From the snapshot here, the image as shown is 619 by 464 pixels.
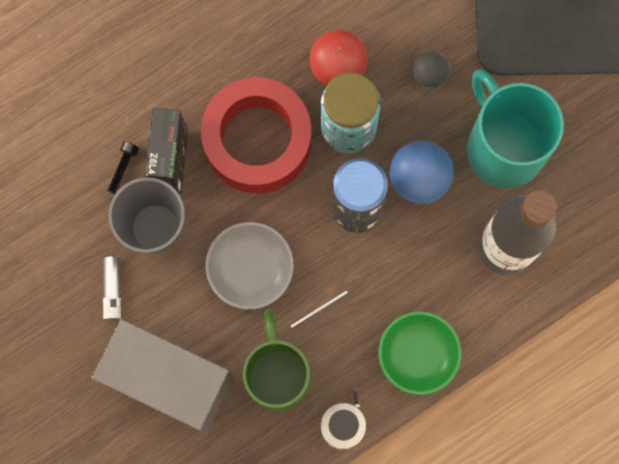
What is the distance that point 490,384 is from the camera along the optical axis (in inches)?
81.92

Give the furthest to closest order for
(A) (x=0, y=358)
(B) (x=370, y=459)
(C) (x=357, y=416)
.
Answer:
(B) (x=370, y=459) > (A) (x=0, y=358) > (C) (x=357, y=416)

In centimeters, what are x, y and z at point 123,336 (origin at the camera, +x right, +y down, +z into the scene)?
(-18.6, 10.5, 136.5)

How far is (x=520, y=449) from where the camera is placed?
2.064 metres

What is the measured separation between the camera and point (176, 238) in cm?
140.1

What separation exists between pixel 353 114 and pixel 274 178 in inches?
4.70

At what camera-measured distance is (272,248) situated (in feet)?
4.778

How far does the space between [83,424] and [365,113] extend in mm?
438

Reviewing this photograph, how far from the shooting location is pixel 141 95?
4.896ft

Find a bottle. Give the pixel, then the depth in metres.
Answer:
[342,426], 1.337 metres

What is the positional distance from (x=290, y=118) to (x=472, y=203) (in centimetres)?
21.6

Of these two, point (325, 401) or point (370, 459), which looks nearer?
point (325, 401)

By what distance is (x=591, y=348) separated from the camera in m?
2.089

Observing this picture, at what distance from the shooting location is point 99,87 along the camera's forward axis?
1494 millimetres

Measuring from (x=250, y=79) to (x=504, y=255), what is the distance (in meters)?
0.328

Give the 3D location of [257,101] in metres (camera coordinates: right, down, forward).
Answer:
(-0.055, -0.140, 1.462)

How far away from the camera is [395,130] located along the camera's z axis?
1483mm

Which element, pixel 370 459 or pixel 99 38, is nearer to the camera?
pixel 99 38
